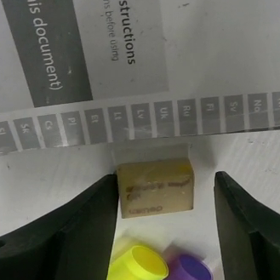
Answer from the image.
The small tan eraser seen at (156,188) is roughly 1.3 in across.
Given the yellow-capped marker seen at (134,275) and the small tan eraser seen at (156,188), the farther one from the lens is the yellow-capped marker.
